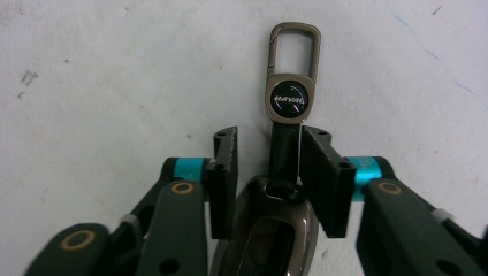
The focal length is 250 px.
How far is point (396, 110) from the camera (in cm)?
10.9
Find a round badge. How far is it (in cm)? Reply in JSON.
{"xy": [288, 99], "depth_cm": 9.3}
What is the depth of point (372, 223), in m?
0.063
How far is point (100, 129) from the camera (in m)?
0.119
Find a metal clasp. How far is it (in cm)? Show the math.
Location: (295, 43)
Edges: (267, 71), (316, 75)
Size in pixels = √((316 - 267)² + (75 - 71)²) = 49 px
Real size ≈ 2.1 cm
Depth = focal length · real size / size in pixels = 250 · 2.1 / 49 = 10.7 cm
